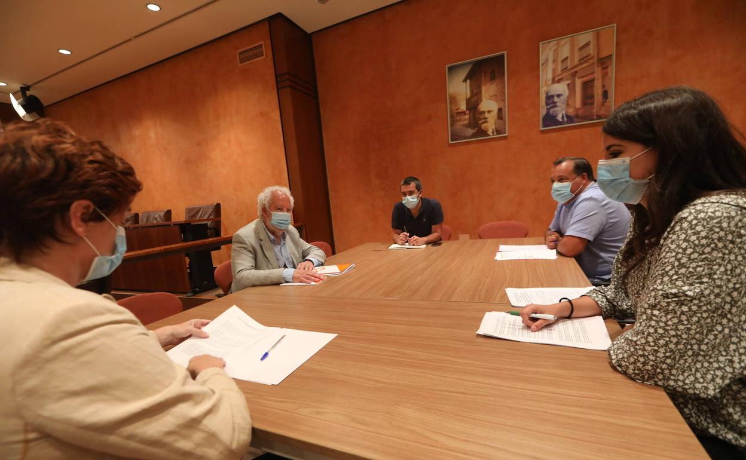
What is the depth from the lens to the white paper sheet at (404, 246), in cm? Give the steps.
Edges: (388, 246), (426, 246)
Real span across the view ≈ 31.1 cm
Span in the image = 426 - 388 = 38 px
Focal length ≈ 320 px
Distance from the camera = focal length · real span / span in the image = 320 · 31.1 / 38 = 261.9 cm
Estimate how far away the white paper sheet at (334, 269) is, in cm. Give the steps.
Edges: (314, 270), (354, 266)
Real span across the view ≈ 25.3 cm
Span in the image = √((354 - 314)² + (270 - 266)²) = 40 px
Distance from the camera = focal length · real span / span in the image = 320 · 25.3 / 40 = 202.4 cm
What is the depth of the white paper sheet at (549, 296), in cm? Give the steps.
Edges: (504, 290), (593, 288)
Real span across the view ≈ 34.2 cm
Span in the image = √((593 - 504)² + (290 - 288)²) = 89 px
Distance from the camera = focal length · real span / span in the image = 320 · 34.2 / 89 = 123.0 cm
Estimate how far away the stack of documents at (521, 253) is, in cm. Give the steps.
Edges: (495, 253), (556, 253)
Real span across the view ≈ 38.3 cm
Span in the image = 556 - 495 = 61 px
Distance from the camera = focal length · real span / span in the image = 320 · 38.3 / 61 = 200.9 cm
